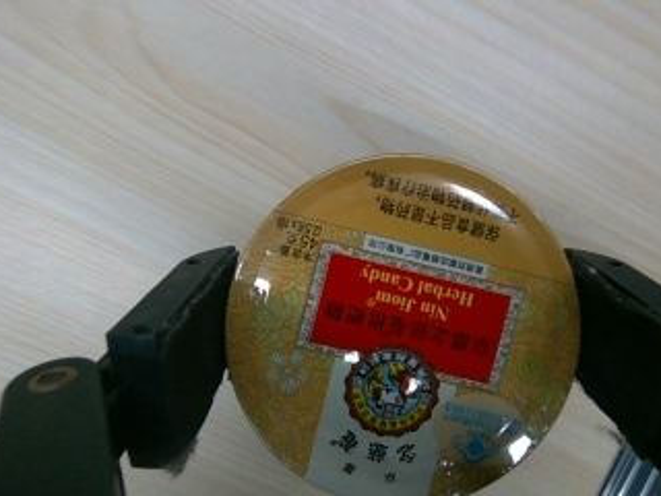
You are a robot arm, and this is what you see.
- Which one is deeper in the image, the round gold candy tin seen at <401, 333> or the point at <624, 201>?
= point at <624, 201>
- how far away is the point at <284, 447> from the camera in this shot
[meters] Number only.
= 0.079
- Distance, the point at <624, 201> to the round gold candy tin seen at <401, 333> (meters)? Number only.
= 0.122
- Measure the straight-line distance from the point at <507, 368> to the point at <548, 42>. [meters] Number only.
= 0.123
